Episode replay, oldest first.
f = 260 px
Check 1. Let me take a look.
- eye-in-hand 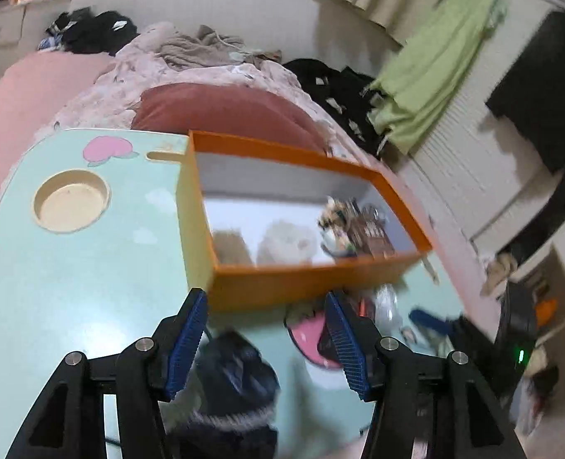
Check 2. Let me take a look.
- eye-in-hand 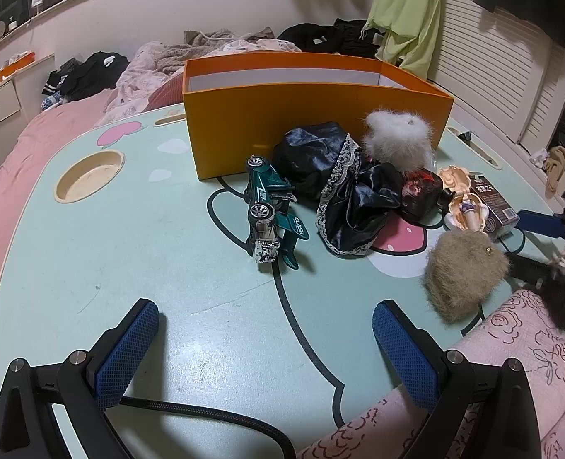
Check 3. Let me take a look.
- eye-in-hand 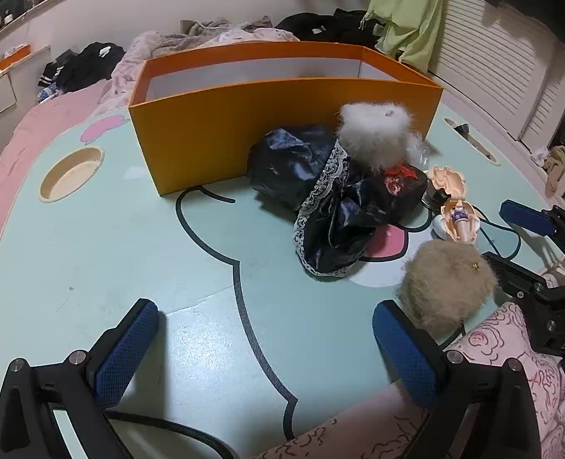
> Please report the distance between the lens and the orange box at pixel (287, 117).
13.8 cm
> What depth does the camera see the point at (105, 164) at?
17.5 cm
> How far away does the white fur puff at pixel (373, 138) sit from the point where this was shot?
12.5 cm
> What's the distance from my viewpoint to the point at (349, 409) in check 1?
14.8 cm
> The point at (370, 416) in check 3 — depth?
8.4 cm
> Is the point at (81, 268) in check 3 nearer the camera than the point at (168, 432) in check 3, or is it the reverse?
The point at (168, 432) in check 3
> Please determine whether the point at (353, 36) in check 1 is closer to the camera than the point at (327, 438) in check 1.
No
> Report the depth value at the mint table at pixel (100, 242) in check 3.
12.9 cm
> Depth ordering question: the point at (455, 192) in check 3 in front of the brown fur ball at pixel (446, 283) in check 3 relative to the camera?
No
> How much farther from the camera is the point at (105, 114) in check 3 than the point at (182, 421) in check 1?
13.7 cm
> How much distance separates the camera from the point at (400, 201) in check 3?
13.9 cm
